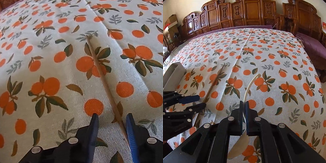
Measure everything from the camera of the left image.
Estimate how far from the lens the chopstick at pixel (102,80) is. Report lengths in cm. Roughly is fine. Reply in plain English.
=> The chopstick at pixel (102,80) is at a depth of 15 centimeters.
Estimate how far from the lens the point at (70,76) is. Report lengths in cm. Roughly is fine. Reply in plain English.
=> The point at (70,76) is at a depth of 16 centimeters.
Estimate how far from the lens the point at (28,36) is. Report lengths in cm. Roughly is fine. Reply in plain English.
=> The point at (28,36) is at a depth of 24 centimeters.
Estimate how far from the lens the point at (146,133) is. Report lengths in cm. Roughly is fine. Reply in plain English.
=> The point at (146,133) is at a depth of 8 centimeters.
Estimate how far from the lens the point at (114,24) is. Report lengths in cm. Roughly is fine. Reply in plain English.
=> The point at (114,24) is at a depth of 20 centimeters.
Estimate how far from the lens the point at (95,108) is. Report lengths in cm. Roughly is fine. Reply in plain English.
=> The point at (95,108) is at a depth of 13 centimeters.
